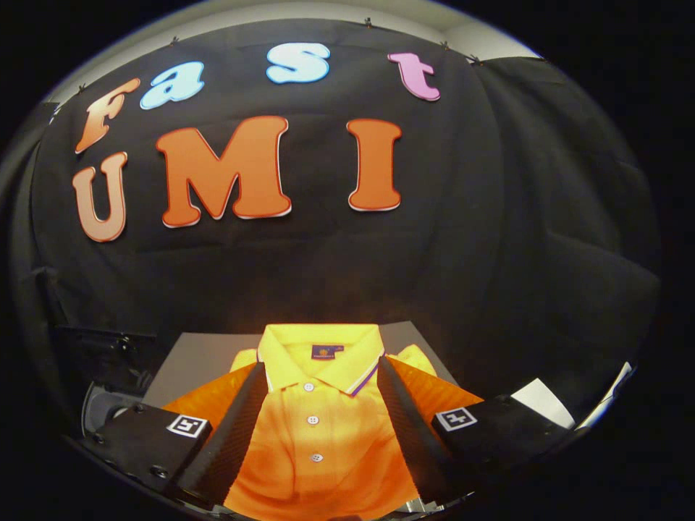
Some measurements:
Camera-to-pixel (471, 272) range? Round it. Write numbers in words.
Seventy-nine centimetres
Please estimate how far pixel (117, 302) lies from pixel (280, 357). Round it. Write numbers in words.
Eighty-three centimetres
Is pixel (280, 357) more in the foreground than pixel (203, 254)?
Yes
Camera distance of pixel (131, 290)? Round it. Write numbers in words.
Fifty-five centimetres
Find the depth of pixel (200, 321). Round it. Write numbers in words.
Sixty-four centimetres
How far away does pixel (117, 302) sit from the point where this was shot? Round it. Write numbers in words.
Fifty-five centimetres
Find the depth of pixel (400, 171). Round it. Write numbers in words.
Sixty-three centimetres
